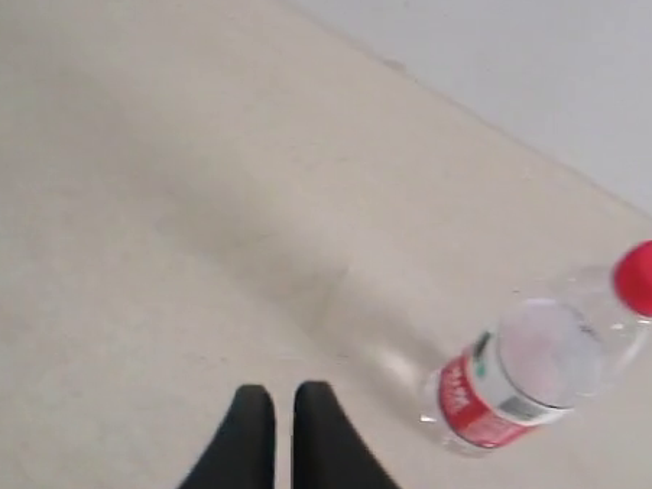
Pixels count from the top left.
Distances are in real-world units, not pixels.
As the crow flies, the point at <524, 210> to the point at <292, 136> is 21.0 cm.
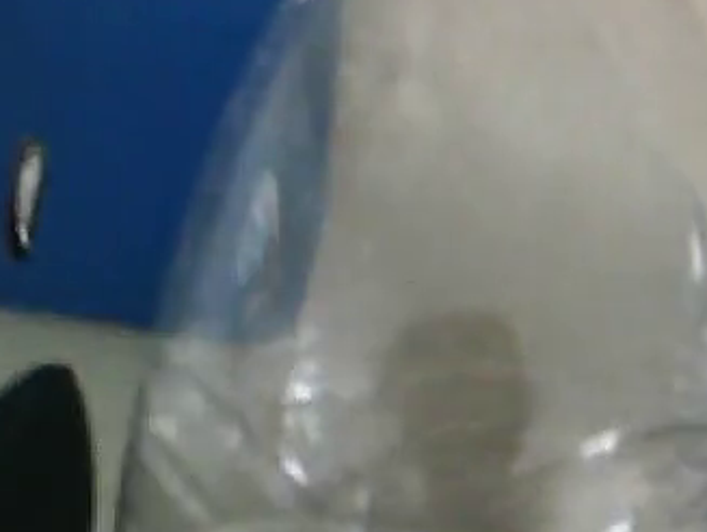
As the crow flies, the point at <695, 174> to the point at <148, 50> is 7.5 cm.
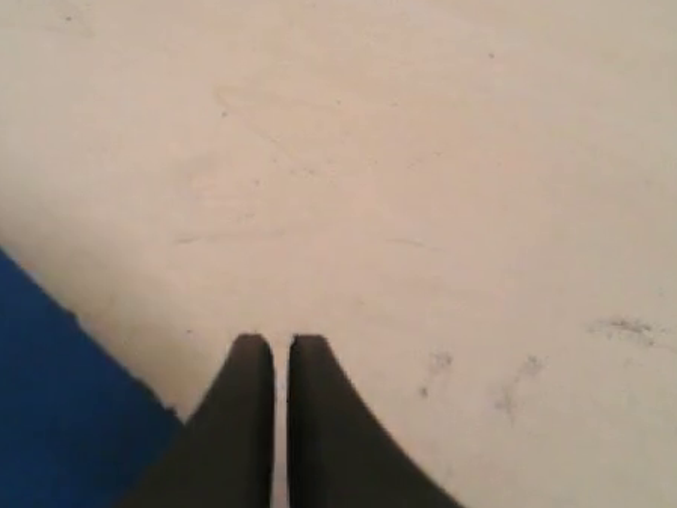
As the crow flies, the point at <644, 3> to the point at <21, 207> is 15.5 cm.
